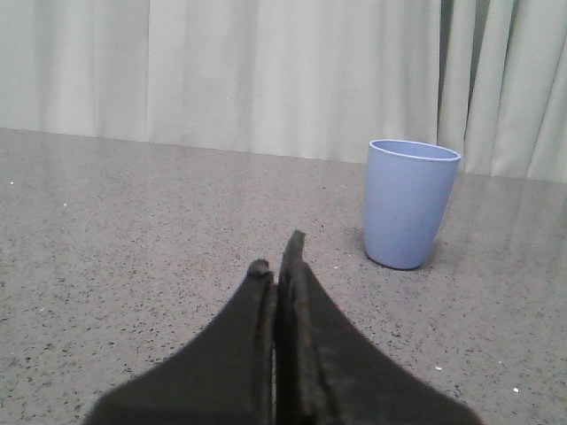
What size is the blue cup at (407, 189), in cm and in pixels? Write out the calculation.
Actual size ≈ 12.2 cm
Edge pixels: (392, 266), (417, 141)
Apparent size = sqrt((417 - 392)^2 + (266 - 141)^2) = 127 px
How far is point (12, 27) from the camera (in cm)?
71.2
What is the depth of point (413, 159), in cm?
35.0
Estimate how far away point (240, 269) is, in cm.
36.1
